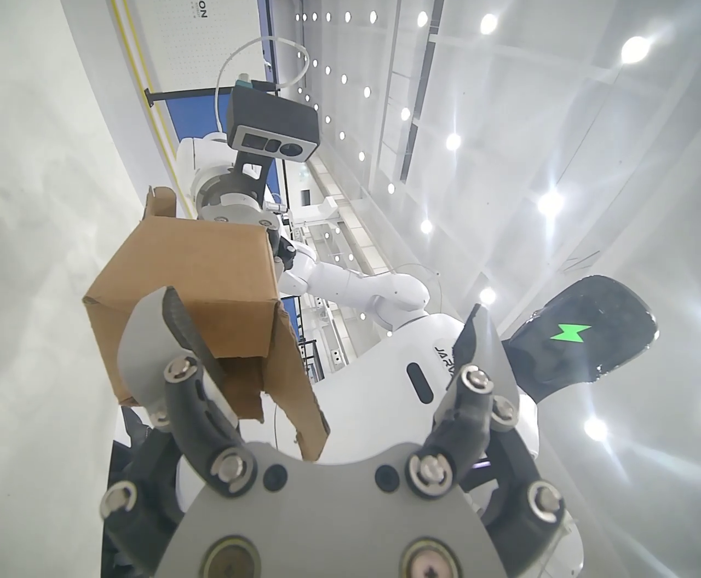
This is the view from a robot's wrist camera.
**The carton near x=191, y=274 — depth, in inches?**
Roughly 5.1 inches.

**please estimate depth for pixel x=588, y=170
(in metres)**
Roughly 2.971 metres.

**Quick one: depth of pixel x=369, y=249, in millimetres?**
Roughly 6578 millimetres.

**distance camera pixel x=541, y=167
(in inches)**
Roughly 131.3 inches.

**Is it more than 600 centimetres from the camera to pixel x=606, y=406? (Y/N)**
N.

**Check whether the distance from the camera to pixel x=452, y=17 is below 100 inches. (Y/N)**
N.

